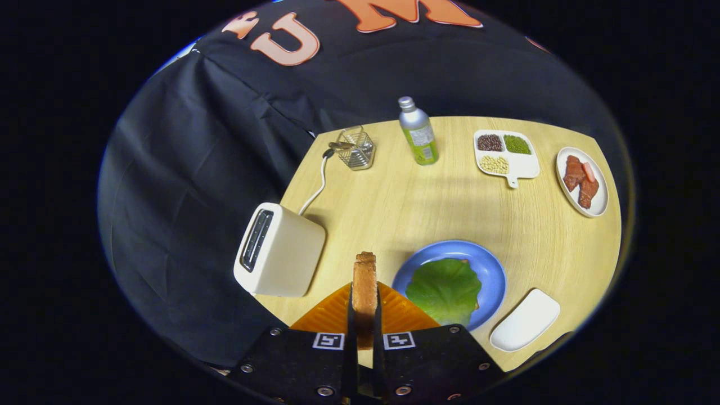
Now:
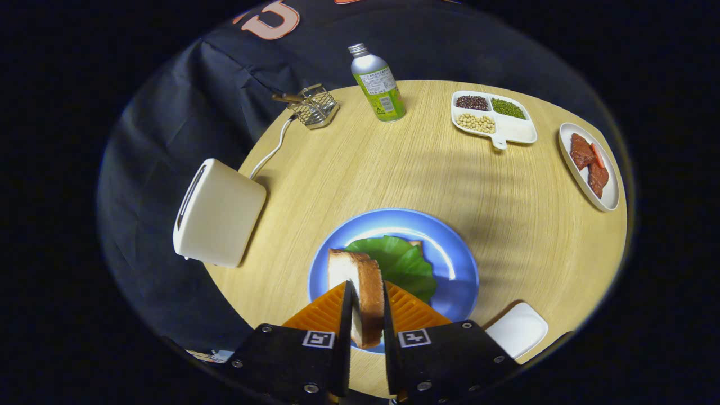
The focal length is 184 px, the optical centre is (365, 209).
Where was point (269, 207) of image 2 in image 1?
[329, 244]
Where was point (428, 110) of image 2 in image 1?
[456, 152]
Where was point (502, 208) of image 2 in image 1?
[516, 231]
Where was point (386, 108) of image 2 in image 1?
[426, 156]
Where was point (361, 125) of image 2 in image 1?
[403, 169]
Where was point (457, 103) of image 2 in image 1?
[478, 145]
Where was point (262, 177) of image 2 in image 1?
[313, 215]
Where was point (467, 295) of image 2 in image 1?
[499, 289]
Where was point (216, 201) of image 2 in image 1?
[288, 242]
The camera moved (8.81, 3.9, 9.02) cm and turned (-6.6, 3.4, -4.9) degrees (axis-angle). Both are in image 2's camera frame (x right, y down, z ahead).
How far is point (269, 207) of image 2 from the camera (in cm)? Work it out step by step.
Match in image 1: (329, 244)
Lens distortion: too large to triangulate
Estimated depth ≈ 36.3 cm
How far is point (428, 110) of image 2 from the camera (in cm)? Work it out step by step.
Match in image 1: (456, 152)
Lens distortion: too large to triangulate
Estimated depth ≈ 30.0 cm
